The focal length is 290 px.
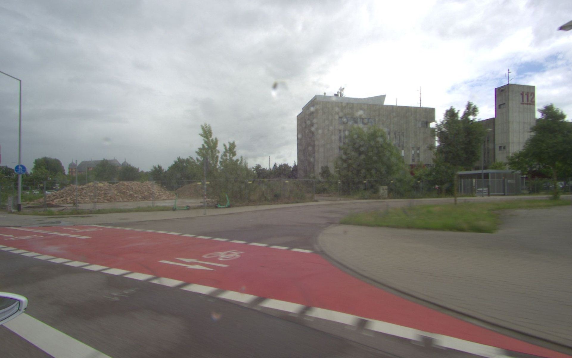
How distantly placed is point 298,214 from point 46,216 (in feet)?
45.6

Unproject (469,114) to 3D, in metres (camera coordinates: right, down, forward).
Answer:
(11.55, -4.27, 18.50)

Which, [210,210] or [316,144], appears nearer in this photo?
[210,210]

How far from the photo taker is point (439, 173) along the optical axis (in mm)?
34227

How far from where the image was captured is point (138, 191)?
35144 mm

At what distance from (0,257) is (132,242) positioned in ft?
8.44

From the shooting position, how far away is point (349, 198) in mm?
30719

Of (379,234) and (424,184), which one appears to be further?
(424,184)

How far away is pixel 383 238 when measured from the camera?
8506 millimetres

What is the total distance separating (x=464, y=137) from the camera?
688 inches

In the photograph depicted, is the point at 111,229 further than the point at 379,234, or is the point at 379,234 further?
the point at 111,229

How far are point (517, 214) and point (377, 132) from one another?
2167 cm

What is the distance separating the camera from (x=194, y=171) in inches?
884

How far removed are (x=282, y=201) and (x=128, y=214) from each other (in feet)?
39.5

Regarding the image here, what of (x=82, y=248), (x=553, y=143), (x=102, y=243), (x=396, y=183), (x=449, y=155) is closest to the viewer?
(x=82, y=248)

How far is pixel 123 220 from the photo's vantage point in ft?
46.3

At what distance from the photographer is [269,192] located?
87.7ft

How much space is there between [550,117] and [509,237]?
21.3m

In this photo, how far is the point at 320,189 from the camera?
60.7 meters

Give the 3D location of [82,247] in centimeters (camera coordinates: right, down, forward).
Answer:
(-511, 152, 732)

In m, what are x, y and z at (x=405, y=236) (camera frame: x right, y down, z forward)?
(3.62, 1.50, 8.84)

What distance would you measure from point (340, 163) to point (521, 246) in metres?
28.2

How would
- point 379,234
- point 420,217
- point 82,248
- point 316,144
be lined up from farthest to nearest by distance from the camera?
point 316,144, point 420,217, point 379,234, point 82,248
